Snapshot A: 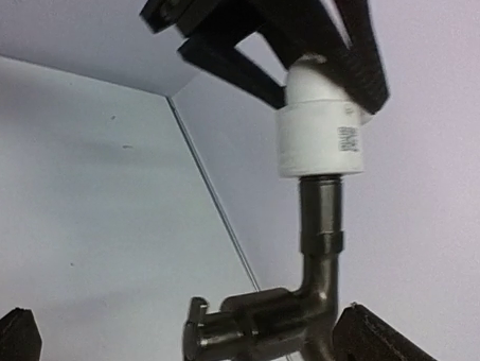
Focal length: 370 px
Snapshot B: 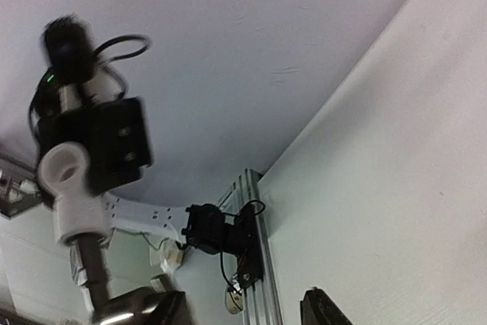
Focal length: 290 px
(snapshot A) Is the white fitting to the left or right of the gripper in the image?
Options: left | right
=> right
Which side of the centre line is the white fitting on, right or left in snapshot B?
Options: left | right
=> left
